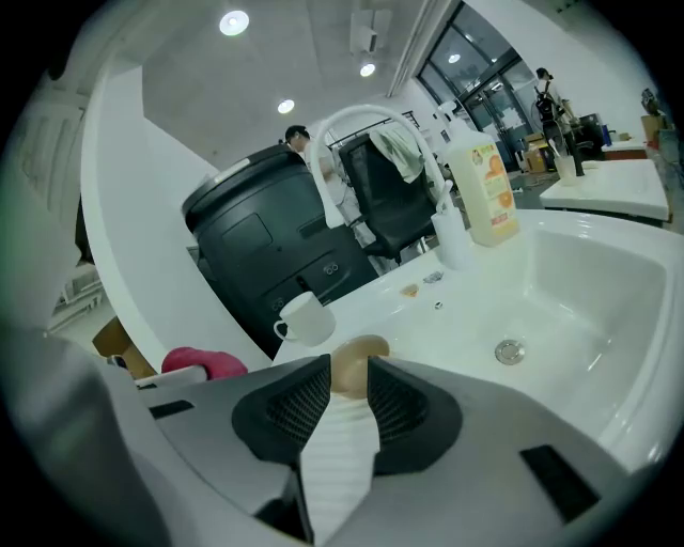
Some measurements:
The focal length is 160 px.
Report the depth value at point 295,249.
54.6 centimeters
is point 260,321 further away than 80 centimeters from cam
no
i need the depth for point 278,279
54.0 centimeters
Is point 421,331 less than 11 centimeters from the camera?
no
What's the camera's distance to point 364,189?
74.9 centimeters
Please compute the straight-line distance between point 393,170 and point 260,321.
93.0 centimeters
